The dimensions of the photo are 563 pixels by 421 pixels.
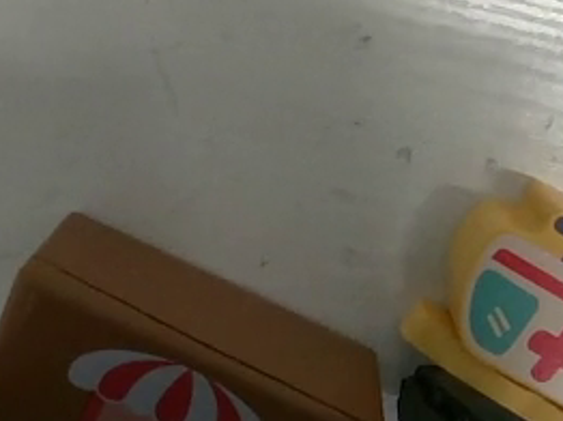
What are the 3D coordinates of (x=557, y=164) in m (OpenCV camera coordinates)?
(0.043, -0.007, 0.138)

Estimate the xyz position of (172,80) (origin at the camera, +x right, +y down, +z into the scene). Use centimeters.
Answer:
(-1.8, -2.1, 13.6)

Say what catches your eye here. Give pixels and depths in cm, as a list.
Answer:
- yellow block (549, 321): 13.1 cm
- dark brown block (181, 417): 12.6 cm

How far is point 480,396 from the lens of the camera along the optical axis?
12.7cm

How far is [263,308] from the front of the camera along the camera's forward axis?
0.144 m

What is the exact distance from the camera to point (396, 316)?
0.147 metres

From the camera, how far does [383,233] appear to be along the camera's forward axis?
14.3 centimetres

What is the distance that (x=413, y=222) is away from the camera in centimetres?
14.2

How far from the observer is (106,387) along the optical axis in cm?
12.5

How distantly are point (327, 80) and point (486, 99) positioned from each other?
25mm

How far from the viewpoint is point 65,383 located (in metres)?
0.125

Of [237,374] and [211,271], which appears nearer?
[237,374]

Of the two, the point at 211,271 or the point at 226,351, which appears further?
the point at 211,271

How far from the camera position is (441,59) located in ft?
0.437

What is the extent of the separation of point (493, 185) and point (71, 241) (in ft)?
0.223

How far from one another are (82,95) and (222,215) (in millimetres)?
31

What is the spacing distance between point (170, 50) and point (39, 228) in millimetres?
39
